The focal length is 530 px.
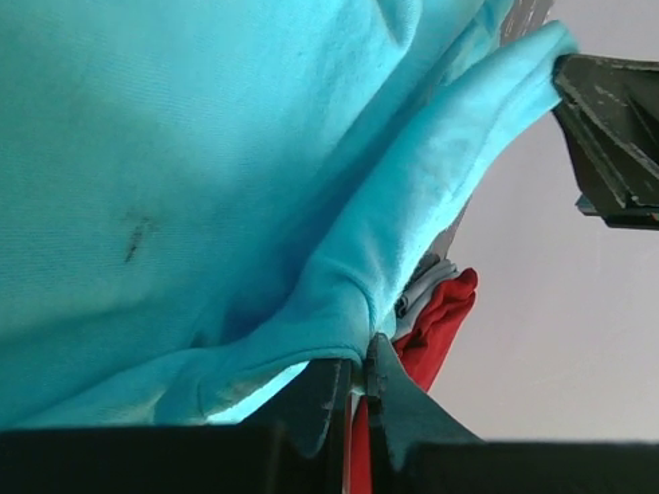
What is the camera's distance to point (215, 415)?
13.0 centimetres

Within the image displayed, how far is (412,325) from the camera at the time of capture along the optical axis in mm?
395

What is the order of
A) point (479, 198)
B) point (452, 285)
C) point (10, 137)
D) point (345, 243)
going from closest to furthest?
point (10, 137) → point (345, 243) → point (452, 285) → point (479, 198)

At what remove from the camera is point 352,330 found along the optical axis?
0.13 meters

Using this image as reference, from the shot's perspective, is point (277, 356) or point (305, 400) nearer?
point (305, 400)

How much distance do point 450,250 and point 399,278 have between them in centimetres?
48.5

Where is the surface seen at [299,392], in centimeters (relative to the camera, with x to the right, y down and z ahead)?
(-0.5, 2.6, 9.4)

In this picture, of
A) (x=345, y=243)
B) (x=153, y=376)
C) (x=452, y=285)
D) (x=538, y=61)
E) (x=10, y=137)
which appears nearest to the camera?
(x=10, y=137)

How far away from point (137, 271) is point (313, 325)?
0.04 metres

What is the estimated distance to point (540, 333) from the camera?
0.60m

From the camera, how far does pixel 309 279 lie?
14.2 centimetres

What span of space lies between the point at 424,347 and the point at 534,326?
0.847ft

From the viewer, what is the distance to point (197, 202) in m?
0.12

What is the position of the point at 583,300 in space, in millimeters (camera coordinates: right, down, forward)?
(287, 60, 570)

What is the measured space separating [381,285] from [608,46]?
0.51 meters

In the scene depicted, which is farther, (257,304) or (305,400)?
(257,304)

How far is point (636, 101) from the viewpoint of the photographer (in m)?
0.21

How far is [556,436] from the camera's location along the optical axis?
61.2cm

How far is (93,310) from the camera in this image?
0.351 feet

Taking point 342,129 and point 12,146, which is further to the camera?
point 342,129

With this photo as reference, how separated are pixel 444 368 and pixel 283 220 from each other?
550mm

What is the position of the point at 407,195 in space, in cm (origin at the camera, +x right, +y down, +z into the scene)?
(2.4, -1.6, 15.8)

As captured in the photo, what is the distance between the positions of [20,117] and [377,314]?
0.309ft
